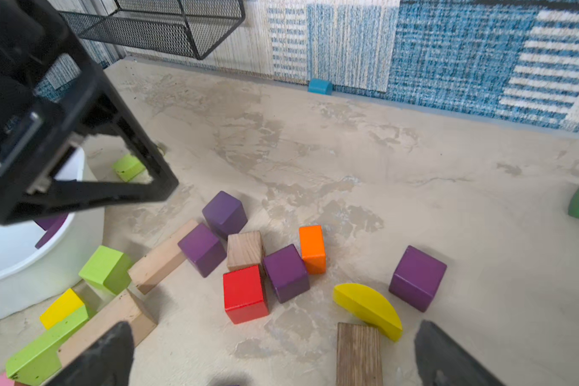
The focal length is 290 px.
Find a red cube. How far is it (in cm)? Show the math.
Location: (244, 294)
Opposite edges: (224, 299), (264, 289)
Size in the image = sqrt((264 - 224)^2 + (299 - 289)^2) = 41 px
Actual size ≈ 3.2 cm
Distance = focal length * actual size / size in the image = 290 * 3.2 / 41 = 22.6 cm
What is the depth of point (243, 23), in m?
0.49
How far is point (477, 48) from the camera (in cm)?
34.8
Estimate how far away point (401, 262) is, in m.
0.22
